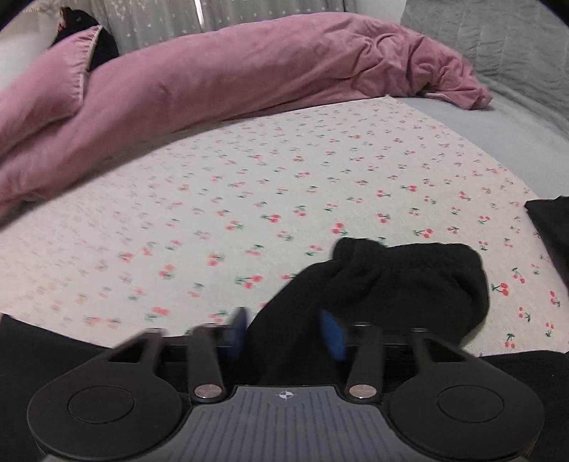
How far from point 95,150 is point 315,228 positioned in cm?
50.6

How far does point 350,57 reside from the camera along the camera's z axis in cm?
47.7

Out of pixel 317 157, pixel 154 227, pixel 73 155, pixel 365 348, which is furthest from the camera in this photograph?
pixel 73 155

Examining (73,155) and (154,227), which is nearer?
(154,227)

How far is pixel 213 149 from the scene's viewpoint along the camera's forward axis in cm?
41.4

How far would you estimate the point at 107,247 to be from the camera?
0.264m

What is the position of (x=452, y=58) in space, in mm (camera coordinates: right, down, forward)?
(422, -502, 448)

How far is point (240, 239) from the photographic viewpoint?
24.2cm

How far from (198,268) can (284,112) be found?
43.0cm

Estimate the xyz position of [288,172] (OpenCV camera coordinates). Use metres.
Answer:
(0.000, -0.099, 0.319)

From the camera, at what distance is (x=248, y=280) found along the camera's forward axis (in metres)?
0.206

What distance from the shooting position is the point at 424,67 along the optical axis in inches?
19.15

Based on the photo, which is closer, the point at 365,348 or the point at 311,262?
the point at 365,348

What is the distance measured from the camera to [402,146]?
342mm

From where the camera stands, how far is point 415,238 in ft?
0.708

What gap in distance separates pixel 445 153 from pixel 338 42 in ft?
1.256

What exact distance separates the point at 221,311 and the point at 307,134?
33.5 cm

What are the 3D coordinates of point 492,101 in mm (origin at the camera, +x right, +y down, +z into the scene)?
(649, -482, 552)

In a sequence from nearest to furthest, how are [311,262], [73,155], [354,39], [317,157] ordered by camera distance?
[311,262], [317,157], [73,155], [354,39]

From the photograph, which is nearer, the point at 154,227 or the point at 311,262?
the point at 311,262

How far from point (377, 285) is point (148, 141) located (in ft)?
1.782

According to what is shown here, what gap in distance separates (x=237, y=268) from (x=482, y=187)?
0.986 feet

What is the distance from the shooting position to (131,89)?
15.69 inches
